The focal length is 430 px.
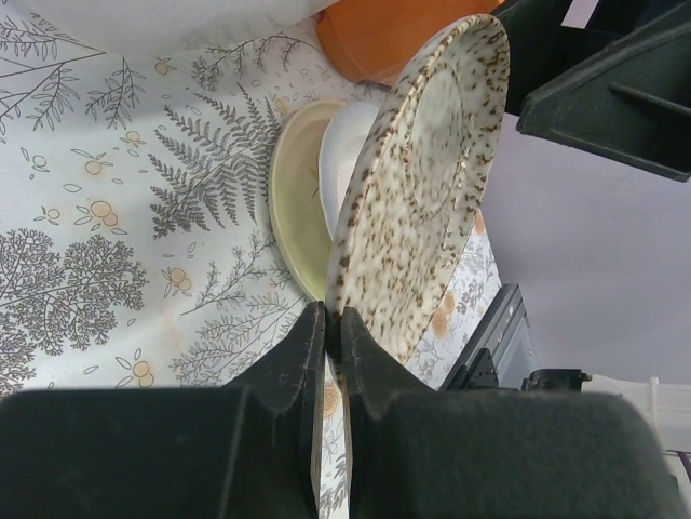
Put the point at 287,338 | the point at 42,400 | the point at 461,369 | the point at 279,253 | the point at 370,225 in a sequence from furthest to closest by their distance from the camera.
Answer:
1. the point at 461,369
2. the point at 279,253
3. the point at 370,225
4. the point at 287,338
5. the point at 42,400

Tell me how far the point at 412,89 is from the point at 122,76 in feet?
0.681

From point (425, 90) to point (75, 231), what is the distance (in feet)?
0.646

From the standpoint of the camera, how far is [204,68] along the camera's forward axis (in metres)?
0.308

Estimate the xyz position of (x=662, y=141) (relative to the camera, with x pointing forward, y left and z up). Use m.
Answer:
(0.172, -0.134, 0.050)

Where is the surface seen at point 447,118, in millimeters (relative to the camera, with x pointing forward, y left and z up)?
(193, -50, 66)

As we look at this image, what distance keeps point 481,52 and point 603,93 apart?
0.055m

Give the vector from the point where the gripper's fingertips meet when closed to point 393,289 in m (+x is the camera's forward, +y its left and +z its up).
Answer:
(0.031, -0.025, 0.007)

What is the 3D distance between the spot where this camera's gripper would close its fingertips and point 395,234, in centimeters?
4.4

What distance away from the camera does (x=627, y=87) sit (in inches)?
6.08

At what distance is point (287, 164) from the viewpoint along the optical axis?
0.347m

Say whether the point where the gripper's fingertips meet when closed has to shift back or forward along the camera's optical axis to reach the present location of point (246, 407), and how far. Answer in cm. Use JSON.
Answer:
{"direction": "back", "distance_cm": 11.0}

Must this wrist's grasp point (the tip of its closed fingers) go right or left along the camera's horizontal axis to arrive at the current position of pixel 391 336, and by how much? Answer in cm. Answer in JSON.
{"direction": "right", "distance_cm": 2.5}

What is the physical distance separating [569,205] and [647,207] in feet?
0.326

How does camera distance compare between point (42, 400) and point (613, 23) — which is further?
point (613, 23)

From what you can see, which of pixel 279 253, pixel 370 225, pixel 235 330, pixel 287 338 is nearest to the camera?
pixel 287 338

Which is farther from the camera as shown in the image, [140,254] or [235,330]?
[235,330]

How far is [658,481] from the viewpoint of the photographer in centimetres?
3.0

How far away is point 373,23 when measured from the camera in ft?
1.220

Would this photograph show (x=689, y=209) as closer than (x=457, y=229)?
No

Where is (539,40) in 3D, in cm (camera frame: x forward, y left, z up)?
(21.9, -10.6, 11.6)

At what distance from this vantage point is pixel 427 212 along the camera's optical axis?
7.68 inches

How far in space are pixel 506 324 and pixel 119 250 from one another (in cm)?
63.4

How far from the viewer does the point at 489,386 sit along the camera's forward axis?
1.989 feet

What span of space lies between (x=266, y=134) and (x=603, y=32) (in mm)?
236

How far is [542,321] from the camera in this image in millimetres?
769

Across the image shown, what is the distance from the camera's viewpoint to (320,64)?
0.411 m
